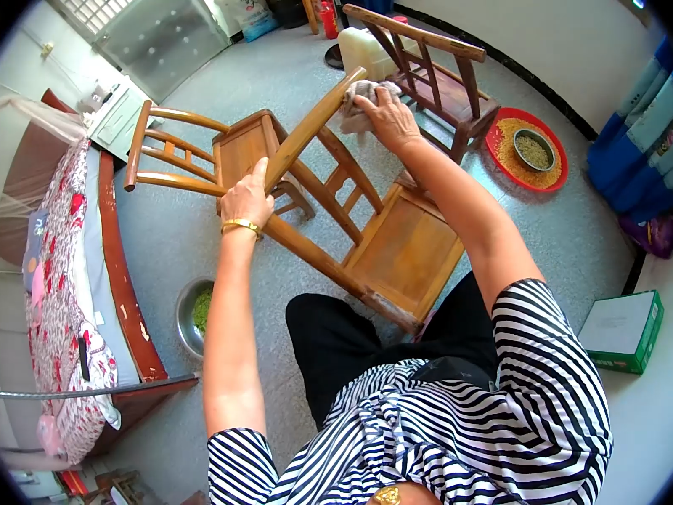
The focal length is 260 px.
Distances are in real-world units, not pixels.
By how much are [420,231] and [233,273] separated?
1.563 feet

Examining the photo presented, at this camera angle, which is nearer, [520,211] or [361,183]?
[361,183]

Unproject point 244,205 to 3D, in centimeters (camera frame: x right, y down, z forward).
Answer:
(-13.0, -6.7, 34.3)

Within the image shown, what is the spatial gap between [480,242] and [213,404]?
0.358 m

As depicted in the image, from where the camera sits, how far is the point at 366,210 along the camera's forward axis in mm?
985

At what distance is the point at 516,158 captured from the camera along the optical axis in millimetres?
871

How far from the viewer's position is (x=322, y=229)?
0.989m

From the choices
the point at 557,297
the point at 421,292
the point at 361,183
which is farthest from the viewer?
the point at 557,297

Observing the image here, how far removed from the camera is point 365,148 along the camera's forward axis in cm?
104.3

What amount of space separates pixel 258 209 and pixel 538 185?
44.53 inches

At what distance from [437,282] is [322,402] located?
387 mm

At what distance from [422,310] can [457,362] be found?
18.3 cm

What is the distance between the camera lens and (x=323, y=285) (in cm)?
94.2

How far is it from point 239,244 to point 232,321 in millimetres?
101

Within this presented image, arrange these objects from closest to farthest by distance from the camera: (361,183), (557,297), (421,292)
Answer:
(361,183)
(421,292)
(557,297)

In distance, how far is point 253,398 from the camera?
0.251 metres

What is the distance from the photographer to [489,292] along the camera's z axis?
23.2 cm

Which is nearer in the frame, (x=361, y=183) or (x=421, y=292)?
(x=361, y=183)

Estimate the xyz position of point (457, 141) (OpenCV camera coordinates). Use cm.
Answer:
(38.6, -35.6, 70.4)

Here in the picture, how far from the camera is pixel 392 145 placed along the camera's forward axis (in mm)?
401

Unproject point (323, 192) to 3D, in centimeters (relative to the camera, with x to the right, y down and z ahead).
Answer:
(-2.5, -11.1, 47.0)

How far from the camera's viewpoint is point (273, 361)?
91.1 cm
